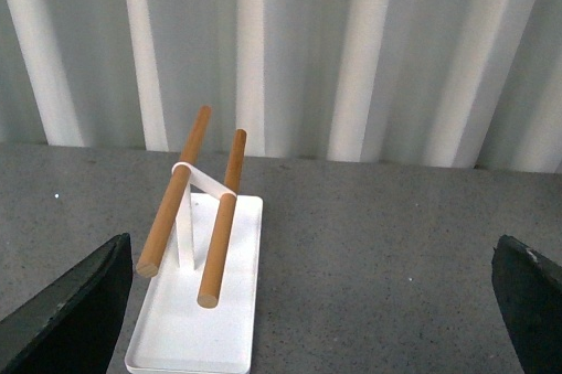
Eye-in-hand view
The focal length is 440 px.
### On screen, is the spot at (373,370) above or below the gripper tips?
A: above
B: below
B

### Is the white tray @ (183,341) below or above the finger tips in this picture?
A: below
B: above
A

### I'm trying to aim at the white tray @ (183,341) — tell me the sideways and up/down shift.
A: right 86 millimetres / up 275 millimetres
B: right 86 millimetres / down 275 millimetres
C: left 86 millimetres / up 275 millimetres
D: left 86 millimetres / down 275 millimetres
D

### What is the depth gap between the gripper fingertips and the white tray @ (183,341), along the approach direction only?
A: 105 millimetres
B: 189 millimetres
B

